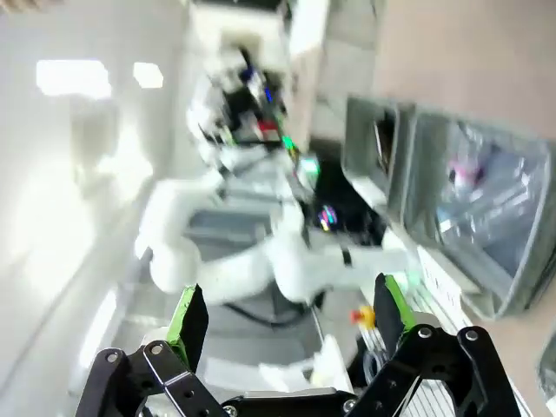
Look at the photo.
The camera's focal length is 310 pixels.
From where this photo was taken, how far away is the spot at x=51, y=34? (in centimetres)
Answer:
approx. 159.8 centimetres
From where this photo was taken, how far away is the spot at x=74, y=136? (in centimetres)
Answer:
approx. 215.9 centimetres
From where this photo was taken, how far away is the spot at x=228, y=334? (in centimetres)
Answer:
approx. 341.3 centimetres
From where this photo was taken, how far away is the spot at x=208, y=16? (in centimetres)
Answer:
approx. 397.1 centimetres
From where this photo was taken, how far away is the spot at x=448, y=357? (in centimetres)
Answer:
approx. 9.6 centimetres
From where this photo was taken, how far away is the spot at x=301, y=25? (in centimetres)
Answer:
approx. 220.5 centimetres
